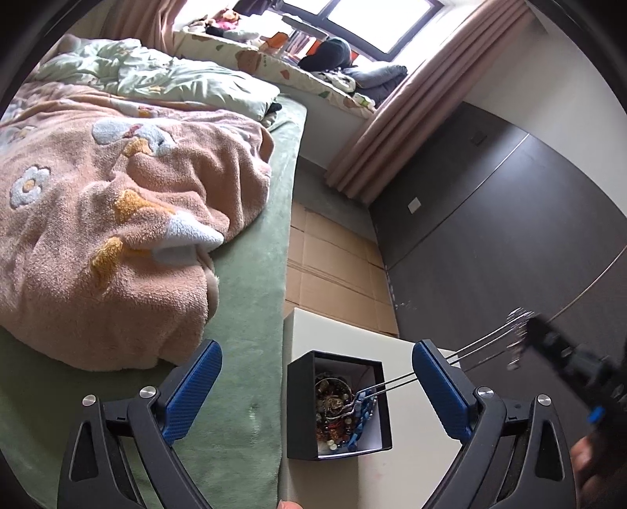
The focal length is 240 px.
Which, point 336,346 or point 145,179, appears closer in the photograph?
point 145,179

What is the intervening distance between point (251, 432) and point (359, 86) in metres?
1.904

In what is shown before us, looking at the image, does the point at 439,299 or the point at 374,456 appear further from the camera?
the point at 439,299

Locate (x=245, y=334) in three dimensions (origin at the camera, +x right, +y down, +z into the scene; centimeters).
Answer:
(-8.3, 7.4, 27.1)

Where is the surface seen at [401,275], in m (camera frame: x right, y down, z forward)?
(0.482, 0.015, 1.288)

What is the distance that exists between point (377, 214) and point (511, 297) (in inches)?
47.20

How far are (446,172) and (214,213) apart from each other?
1.365m

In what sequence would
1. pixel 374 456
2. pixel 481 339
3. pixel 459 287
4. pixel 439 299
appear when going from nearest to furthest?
pixel 374 456 → pixel 481 339 → pixel 459 287 → pixel 439 299

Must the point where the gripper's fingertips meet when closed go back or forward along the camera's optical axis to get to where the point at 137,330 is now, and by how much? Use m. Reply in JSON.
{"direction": "forward", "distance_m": 0.021}

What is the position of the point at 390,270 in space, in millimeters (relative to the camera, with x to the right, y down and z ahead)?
(446, -12, 1387)

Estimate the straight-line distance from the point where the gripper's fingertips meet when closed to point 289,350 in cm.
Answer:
18.0

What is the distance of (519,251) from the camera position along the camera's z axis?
687 mm

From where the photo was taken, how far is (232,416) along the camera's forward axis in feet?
0.671

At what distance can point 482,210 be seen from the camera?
90.1 centimetres

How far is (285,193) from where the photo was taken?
1.703 ft

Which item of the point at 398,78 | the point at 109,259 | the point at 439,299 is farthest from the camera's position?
the point at 398,78

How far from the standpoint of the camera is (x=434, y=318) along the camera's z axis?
0.984 m

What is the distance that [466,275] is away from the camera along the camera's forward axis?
90.3 centimetres

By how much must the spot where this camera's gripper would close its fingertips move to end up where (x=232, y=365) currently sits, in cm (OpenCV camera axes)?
(-9.1, 6.7, 10.8)

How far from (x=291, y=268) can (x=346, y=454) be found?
0.874m

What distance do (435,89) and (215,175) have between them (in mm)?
1495

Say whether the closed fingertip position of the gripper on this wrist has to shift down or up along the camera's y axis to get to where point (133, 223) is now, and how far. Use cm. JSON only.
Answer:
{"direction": "up", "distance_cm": 7.6}

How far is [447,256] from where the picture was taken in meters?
1.034

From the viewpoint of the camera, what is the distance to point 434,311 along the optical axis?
999mm

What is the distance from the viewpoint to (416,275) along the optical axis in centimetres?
118.4

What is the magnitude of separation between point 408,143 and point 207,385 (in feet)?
5.596
